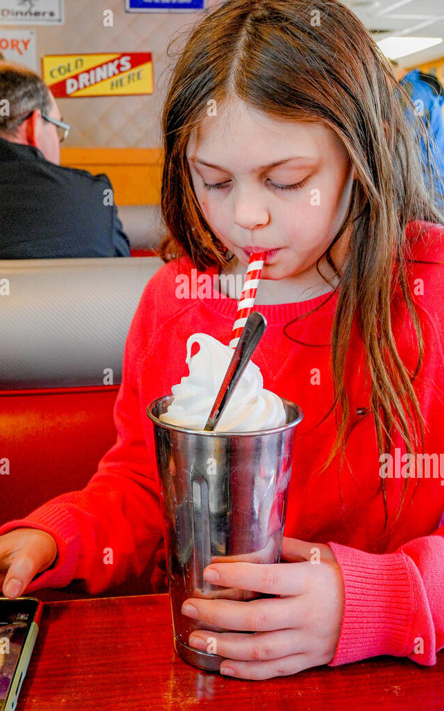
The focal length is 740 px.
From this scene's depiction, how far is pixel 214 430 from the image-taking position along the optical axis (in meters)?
0.64

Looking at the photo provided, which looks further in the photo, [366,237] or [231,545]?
[366,237]

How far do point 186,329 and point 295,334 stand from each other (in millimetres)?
175

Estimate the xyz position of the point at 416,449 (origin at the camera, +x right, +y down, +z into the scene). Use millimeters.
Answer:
(262, 126, 1014)

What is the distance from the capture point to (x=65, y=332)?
1453 mm

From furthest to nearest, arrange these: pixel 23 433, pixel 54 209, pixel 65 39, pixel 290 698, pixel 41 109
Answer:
pixel 65 39, pixel 41 109, pixel 54 209, pixel 23 433, pixel 290 698

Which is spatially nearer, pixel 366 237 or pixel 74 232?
pixel 366 237

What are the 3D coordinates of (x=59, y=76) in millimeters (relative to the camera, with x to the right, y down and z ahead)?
(-867, -1491, 3895)

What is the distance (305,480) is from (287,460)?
38 centimetres

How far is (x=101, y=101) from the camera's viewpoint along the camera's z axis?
3969 mm

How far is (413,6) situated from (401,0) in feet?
1.64

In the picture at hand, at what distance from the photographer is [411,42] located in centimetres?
1209

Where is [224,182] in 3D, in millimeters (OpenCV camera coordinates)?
(3, -200, 847)

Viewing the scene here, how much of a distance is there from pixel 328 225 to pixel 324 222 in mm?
20

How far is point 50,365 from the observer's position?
145 centimetres

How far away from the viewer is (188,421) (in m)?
0.69

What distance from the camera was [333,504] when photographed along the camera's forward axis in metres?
1.04

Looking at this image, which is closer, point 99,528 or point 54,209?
point 99,528

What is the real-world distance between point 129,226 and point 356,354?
297 cm

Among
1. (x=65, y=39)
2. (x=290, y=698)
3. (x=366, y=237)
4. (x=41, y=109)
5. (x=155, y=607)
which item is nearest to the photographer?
(x=290, y=698)

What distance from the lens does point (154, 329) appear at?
1.17m

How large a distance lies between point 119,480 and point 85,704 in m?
0.46

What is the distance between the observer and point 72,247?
2154mm
